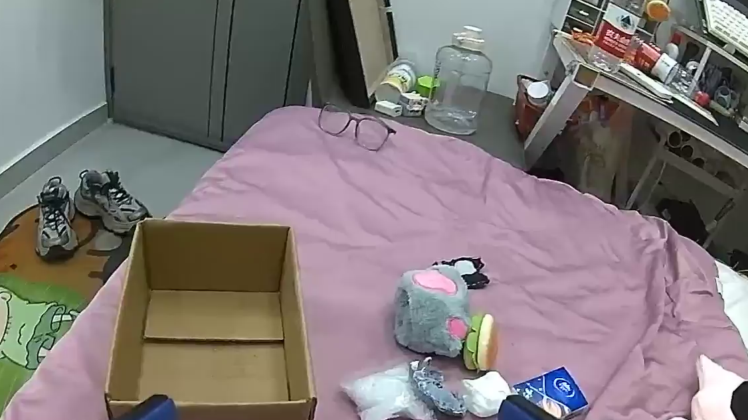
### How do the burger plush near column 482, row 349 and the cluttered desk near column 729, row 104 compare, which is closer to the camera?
The burger plush is closest.

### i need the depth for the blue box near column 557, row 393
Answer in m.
I'd estimate 0.450 m.

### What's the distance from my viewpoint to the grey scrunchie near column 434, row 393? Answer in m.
About 0.426 m from the camera.

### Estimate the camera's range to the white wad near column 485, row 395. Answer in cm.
About 43.9 cm.

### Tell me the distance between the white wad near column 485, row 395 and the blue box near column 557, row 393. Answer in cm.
Roughly 8.1 cm in a straight line.

